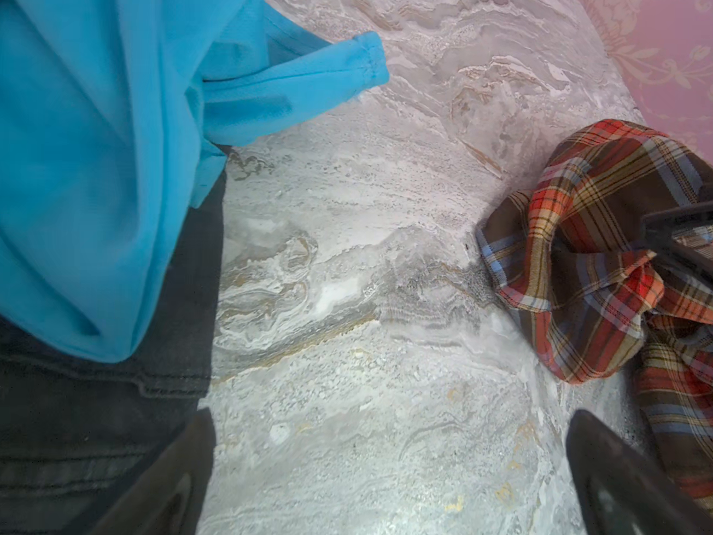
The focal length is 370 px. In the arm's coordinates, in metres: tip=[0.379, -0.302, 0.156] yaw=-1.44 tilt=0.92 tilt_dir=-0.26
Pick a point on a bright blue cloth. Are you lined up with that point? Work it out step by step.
Bright blue cloth: at (97, 47)
Going straight down, the gripper lands at: (278, 399)
Offset right in the image ~ -0.083 m
Offset up in the image ~ 0.095 m
Image right, in the arm's axes = (cos(yaw), sin(yaw)) = (cos(-1.44), sin(-1.44)) = (0.130, -0.991)
Image up, in the arm's axes = (-sin(yaw), cos(yaw)) = (0.991, 0.130)
Move = offset right * image right + offset up * image up = -0.083 * (0.130, -0.991) + 0.095 * (0.991, 0.130) = (0.083, 0.095) m
Target = tip + move = (0.379, -0.302) + (0.083, 0.095) = (0.462, -0.207) m
Length of the move = sqrt(0.083**2 + 0.095**2) = 0.126 m
Lined up (within 0.02 m)? 0.126 >= 0.02, so no
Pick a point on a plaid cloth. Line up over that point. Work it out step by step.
Plaid cloth: at (600, 305)
Going straight down, the gripper lands at: (278, 399)
Offset right in the image ~ 0.220 m
Offset up in the image ~ 0.055 m
Image right, in the arm's axes = (cos(yaw), sin(yaw)) = (cos(-1.44), sin(-1.44)) = (0.130, -0.991)
Image up, in the arm's axes = (-sin(yaw), cos(yaw)) = (0.991, 0.130)
Move = offset right * image right + offset up * image up = 0.220 * (0.130, -0.991) + 0.055 * (0.991, 0.130) = (0.083, -0.211) m
Target = tip + move = (0.379, -0.302) + (0.083, -0.211) = (0.462, -0.513) m
Length of the move = sqrt(0.083**2 + (-0.211)**2) = 0.227 m
Lined up to begin with (within 0.02 m)? 0.227 >= 0.02, so no
